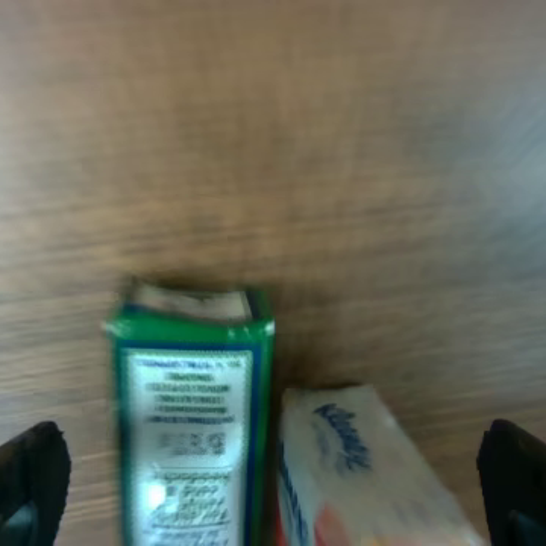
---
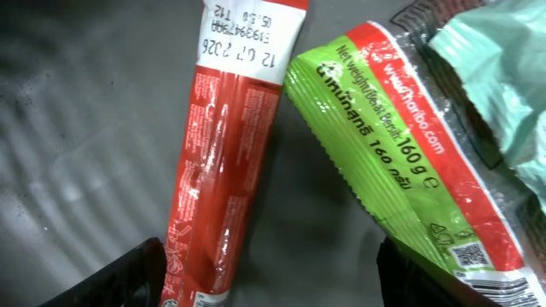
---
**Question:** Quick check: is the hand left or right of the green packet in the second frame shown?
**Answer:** left

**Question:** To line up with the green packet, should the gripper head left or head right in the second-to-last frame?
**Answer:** left

